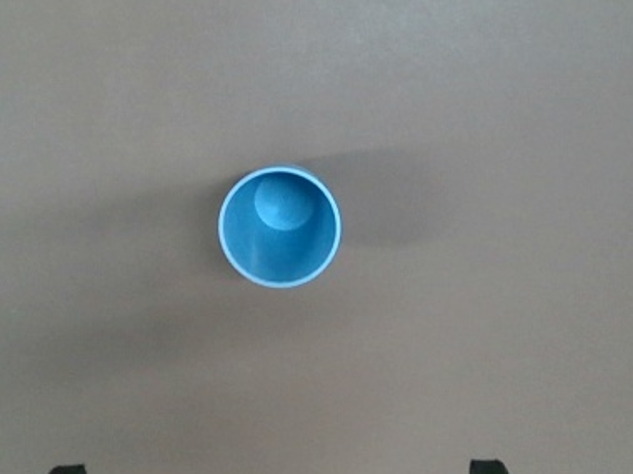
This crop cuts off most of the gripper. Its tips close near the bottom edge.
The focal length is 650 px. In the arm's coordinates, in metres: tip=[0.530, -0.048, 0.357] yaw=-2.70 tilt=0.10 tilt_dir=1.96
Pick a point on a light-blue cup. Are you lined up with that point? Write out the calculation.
Light-blue cup: pixel (279, 218)
Spot straight below the gripper: (305, 218)
Error right in the picture ≈ -0.021 m
Error up in the picture ≈ -0.001 m
Picture right, in the arm's axes = (cos(yaw), sin(yaw)) = (cos(-2.70), sin(-2.70)) = (-0.904, -0.427)
Picture up, in the arm's axes = (-sin(yaw), cos(yaw)) = (0.427, -0.904)
Move = error right * picture right + error up * picture up = -0.021 * (-0.904, -0.427) + (-0.001) * (0.427, -0.904) = (0.019, 0.010) m
Goal = tip + move = (0.530, -0.048) + (0.019, 0.010) = (0.549, -0.038) m
Distance to move = sqrt(0.019^2 + 0.010^2) = 0.021 m
Lined up (within 0.02 m)? 0.021 >= 0.02, so no
